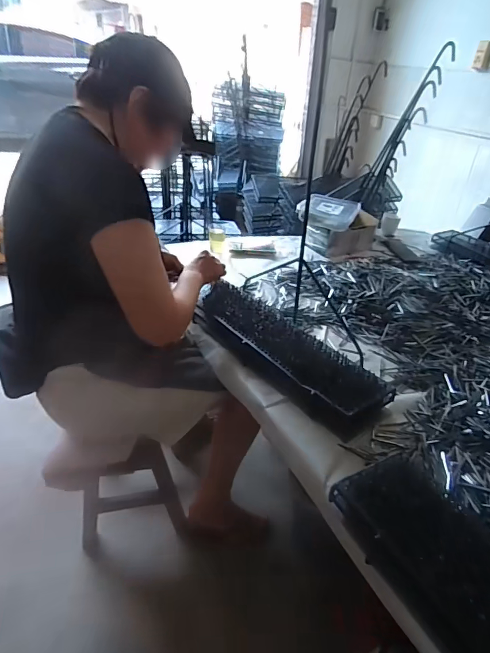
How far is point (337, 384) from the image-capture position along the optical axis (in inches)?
29.64

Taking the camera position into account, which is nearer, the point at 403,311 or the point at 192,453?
the point at 403,311

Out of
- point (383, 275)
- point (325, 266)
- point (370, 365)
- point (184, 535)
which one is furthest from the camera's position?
point (325, 266)

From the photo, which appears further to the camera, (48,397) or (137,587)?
(137,587)

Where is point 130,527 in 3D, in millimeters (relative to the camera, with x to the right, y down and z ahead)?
(-294, 534, 1059)

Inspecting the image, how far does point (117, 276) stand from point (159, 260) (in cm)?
8.1

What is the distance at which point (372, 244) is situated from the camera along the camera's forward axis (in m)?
1.601

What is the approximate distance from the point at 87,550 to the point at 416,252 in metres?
1.526

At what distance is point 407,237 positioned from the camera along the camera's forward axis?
169.6cm

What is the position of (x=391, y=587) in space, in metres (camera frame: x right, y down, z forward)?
(0.196, 0.346, 0.481)

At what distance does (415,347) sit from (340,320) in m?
0.215

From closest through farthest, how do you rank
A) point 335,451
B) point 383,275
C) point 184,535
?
point 335,451
point 184,535
point 383,275

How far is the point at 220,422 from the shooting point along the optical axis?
40.10 inches

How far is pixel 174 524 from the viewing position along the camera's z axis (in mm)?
1045

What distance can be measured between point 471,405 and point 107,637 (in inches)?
37.13

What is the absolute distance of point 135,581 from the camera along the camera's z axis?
0.966 meters

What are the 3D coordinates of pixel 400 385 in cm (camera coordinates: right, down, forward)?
(35.1, 13.2, 84.1)

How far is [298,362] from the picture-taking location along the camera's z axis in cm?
81.6

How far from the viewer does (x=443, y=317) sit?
102.7 centimetres

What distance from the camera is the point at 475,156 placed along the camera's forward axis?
2225mm

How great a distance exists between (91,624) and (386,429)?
794mm

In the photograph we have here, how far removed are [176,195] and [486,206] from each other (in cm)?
172.8

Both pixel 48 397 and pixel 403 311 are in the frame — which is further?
pixel 403 311
